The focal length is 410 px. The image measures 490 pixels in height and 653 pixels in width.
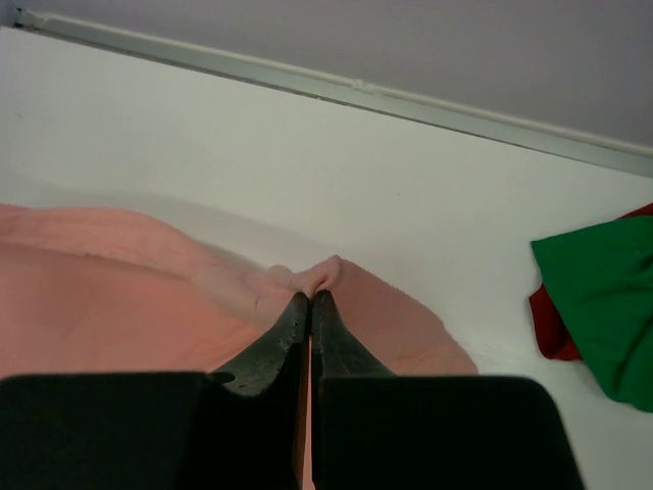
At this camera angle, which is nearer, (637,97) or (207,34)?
(637,97)

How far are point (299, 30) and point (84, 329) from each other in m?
0.38

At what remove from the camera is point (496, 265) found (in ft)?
1.31

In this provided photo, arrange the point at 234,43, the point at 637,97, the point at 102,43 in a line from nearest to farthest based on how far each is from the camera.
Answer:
the point at 637,97 < the point at 234,43 < the point at 102,43

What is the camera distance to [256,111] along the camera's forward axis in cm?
50.0

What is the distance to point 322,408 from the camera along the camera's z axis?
0.105 ft

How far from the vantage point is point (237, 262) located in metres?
0.45

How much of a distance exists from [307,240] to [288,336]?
0.34 m

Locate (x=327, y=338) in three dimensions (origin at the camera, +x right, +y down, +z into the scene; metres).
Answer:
(0.000, 0.022, 0.098)

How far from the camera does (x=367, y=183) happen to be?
0.45 metres

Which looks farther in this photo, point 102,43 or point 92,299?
point 102,43

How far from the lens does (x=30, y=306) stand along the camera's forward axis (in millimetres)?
370

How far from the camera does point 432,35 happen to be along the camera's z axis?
0.38m

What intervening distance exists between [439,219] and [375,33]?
200mm

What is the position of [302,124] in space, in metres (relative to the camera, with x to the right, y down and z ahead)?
(-0.031, -0.149, 0.483)

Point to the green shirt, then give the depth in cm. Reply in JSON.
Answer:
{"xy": [602, 306], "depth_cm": 34.5}

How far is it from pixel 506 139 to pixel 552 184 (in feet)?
0.23

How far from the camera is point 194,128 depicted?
510 mm
